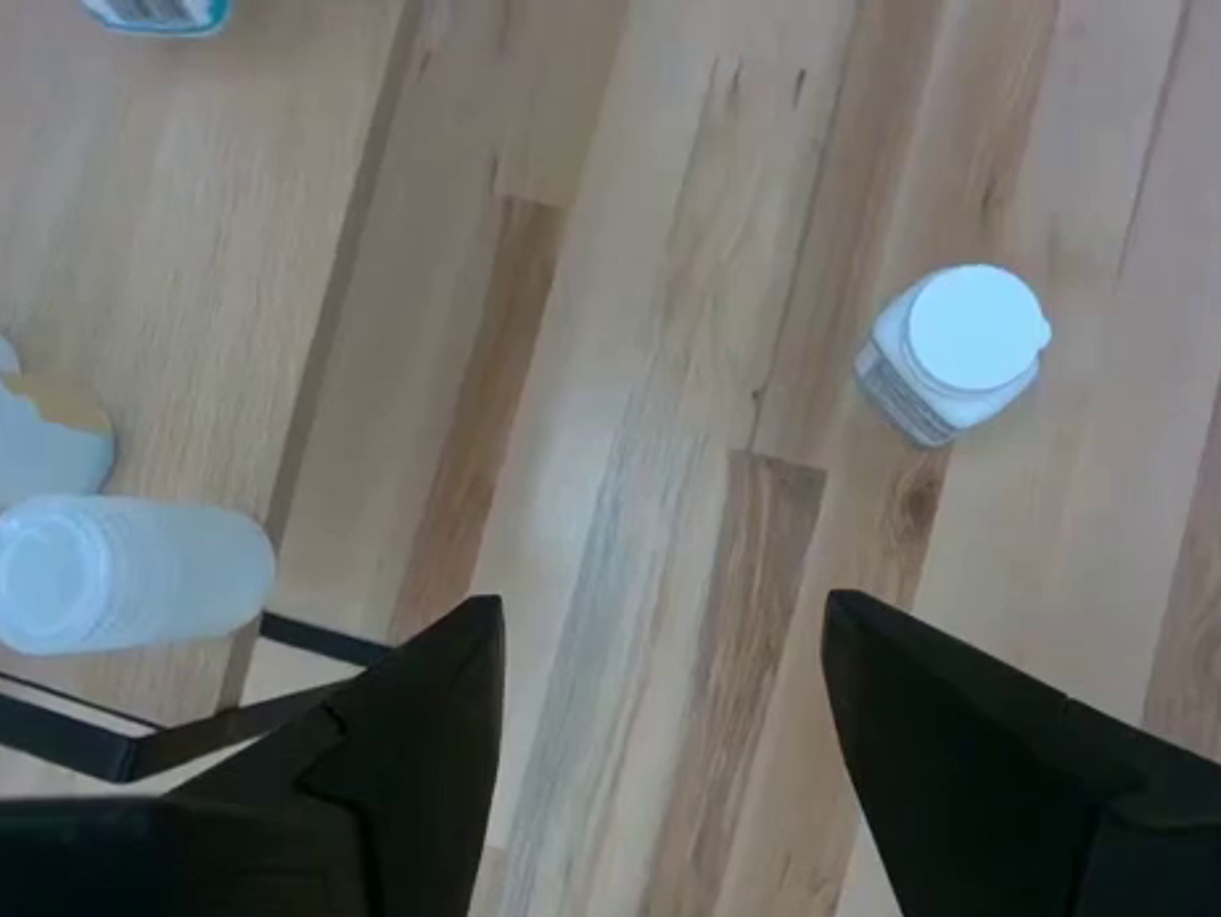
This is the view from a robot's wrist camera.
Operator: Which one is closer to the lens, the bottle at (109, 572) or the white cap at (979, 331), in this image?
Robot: The bottle
